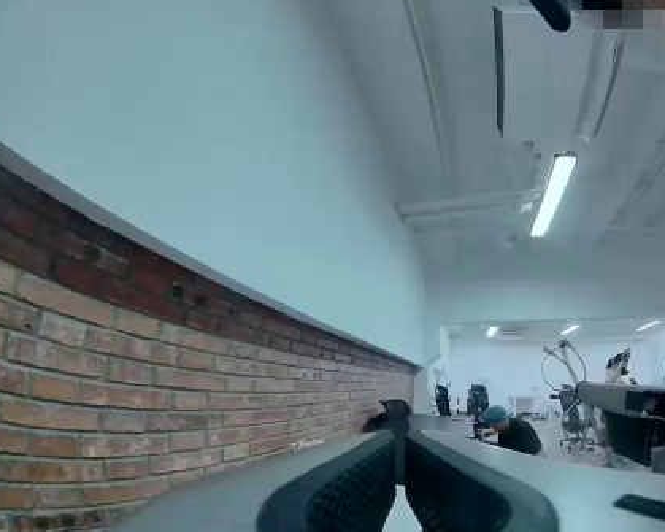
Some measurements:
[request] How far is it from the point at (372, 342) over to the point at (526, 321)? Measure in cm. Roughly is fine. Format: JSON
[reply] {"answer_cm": 266}
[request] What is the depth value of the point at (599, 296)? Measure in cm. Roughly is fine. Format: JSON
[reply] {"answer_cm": 206}
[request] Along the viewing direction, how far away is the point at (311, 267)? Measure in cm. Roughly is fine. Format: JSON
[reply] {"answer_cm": 100}
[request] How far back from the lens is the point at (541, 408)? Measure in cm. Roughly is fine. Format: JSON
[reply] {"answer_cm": 323}
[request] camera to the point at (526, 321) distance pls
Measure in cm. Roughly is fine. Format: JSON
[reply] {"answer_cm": 256}
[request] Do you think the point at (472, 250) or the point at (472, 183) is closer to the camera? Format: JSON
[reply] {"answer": "point at (472, 183)"}
